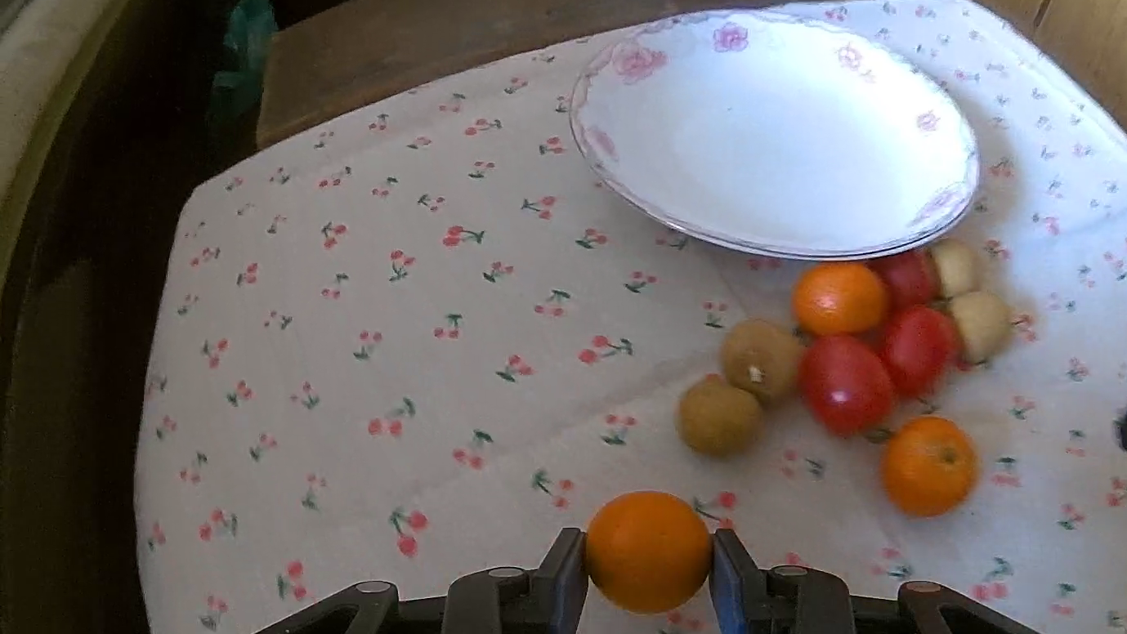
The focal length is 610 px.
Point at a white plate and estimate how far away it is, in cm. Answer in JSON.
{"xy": [756, 130], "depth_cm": 27.1}
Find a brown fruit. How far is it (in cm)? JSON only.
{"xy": [760, 355], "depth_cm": 19.6}
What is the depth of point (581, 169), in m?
0.267
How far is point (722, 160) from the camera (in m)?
0.259
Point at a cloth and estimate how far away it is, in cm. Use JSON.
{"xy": [424, 344], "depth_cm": 22.0}
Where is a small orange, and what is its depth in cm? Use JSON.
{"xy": [646, 543], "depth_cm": 13.5}
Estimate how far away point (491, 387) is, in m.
0.212
